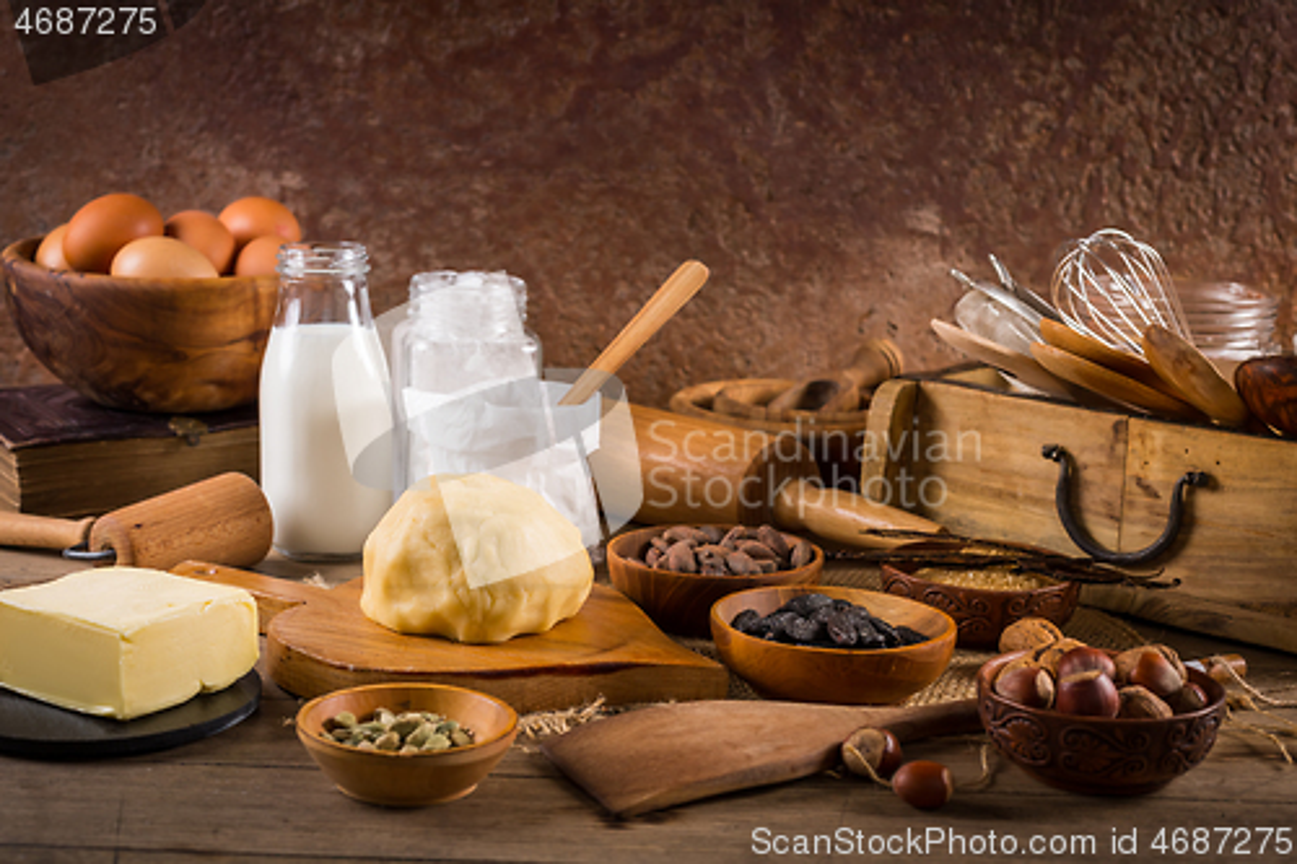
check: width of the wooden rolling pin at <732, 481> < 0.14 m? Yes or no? yes
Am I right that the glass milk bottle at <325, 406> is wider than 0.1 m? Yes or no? no
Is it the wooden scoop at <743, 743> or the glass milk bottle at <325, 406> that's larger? the wooden scoop
